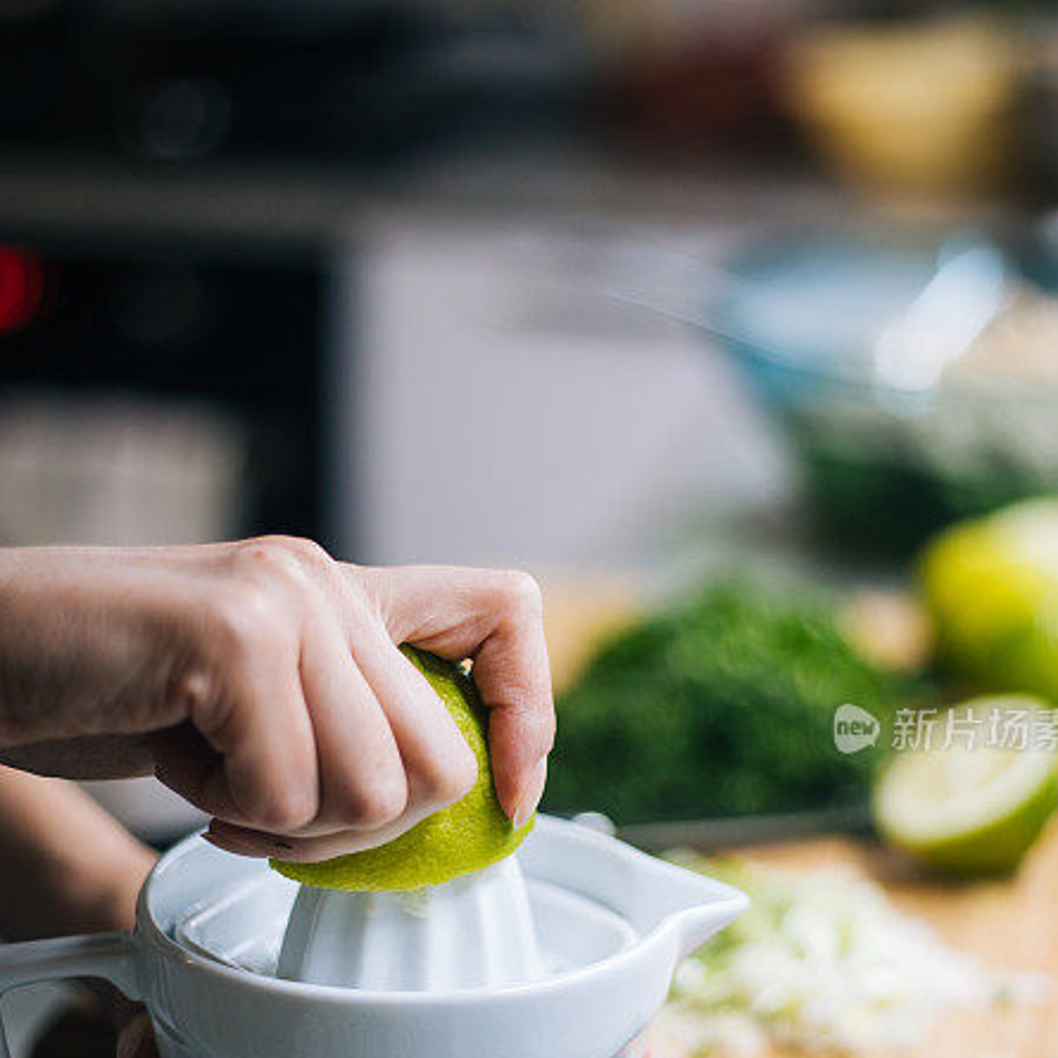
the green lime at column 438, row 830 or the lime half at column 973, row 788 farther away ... the lime half
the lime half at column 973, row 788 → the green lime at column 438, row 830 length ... 37.1 centimeters
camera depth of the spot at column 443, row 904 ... 70.3 centimeters
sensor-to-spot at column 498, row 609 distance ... 68.7 centimeters
